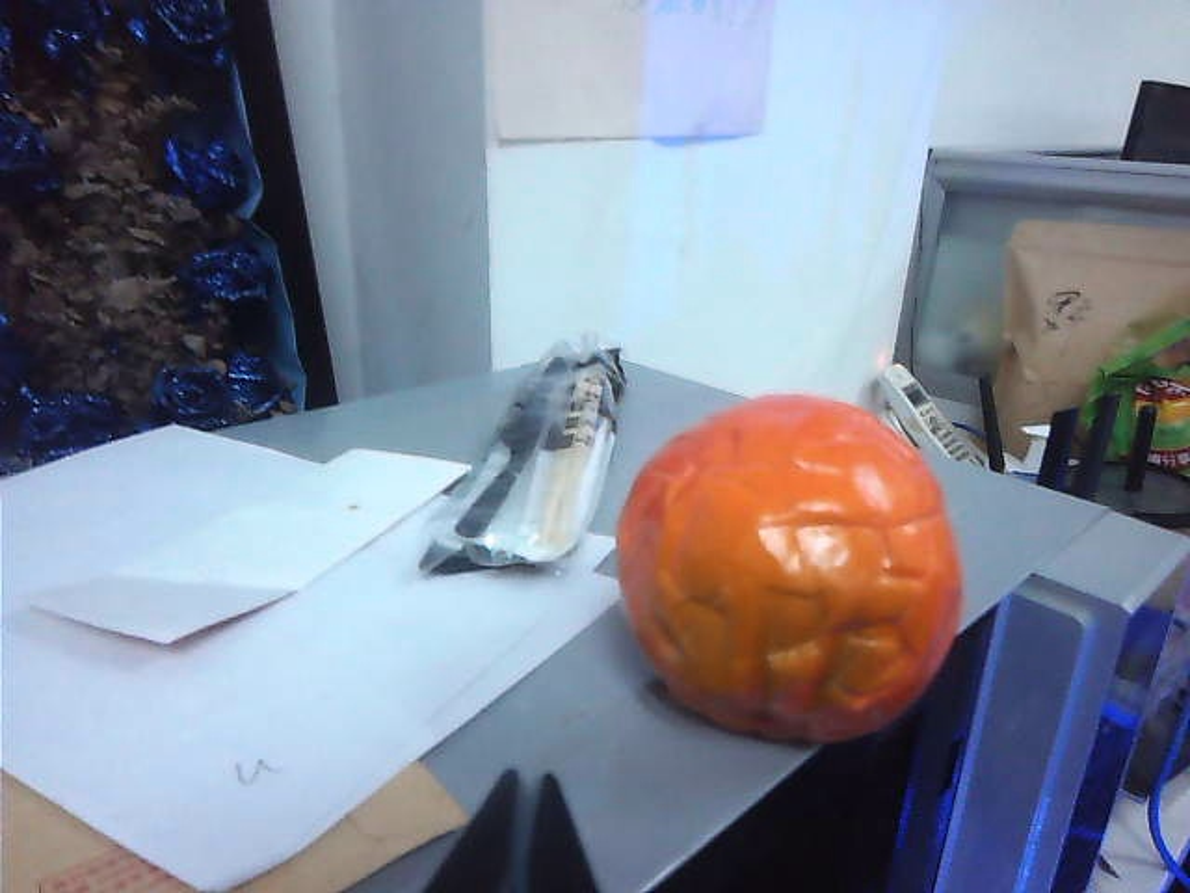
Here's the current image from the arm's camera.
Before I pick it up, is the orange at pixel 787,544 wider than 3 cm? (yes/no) Yes
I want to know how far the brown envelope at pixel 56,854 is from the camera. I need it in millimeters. 153 mm
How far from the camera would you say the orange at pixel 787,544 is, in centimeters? 16.0 cm
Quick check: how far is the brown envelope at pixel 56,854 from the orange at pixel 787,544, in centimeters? 14.6 cm
